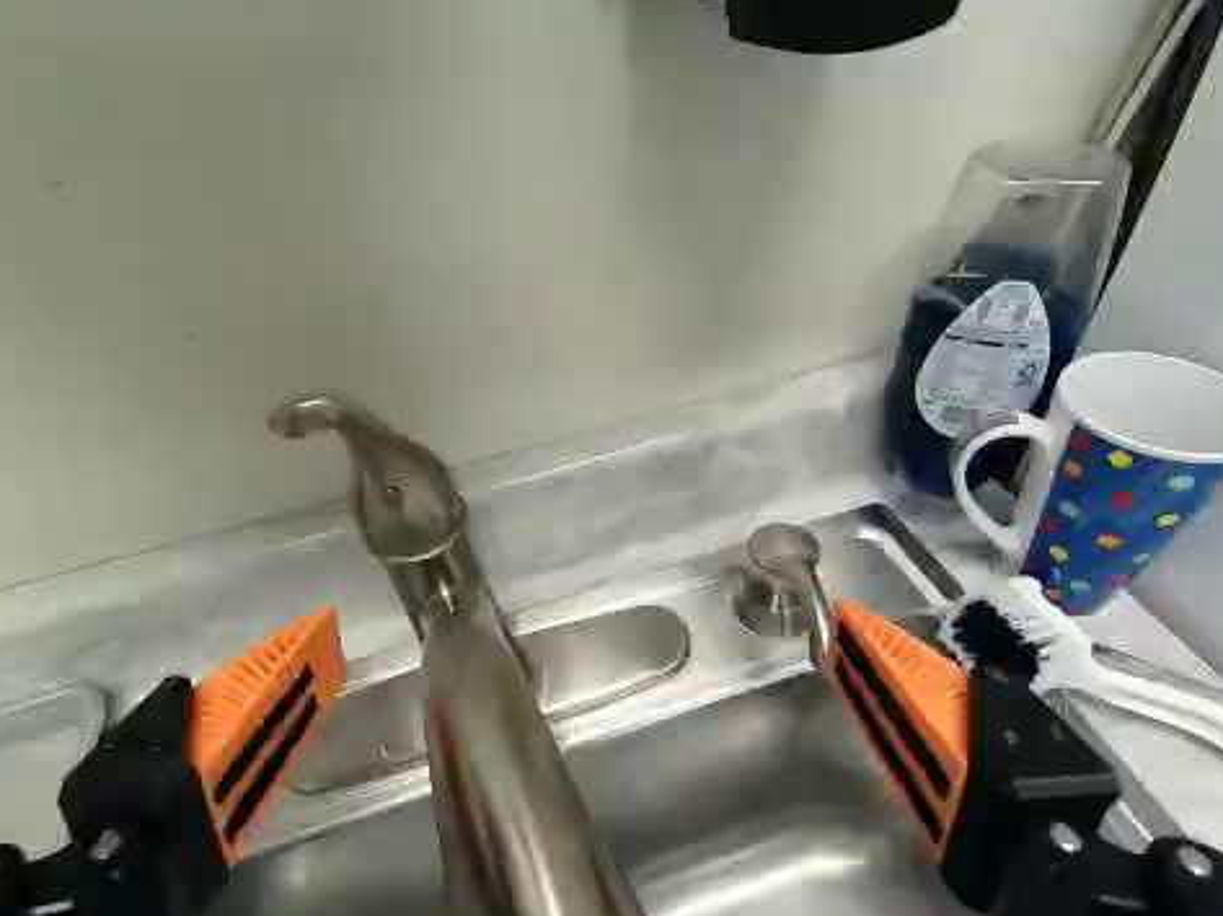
**Question:** Compute the real length of the soap bottle at pixel (x=970, y=350).
(a) 10 cm (b) 22 cm (c) 47 cm (d) 4 cm
**Answer:** (b) 22 cm

**Question:** Of the dotted cup at pixel (x=1133, y=508) and the faucet at pixel (x=521, y=852), which one is farther from the camera?
(a) the dotted cup (b) the faucet
**Answer:** (a) the dotted cup

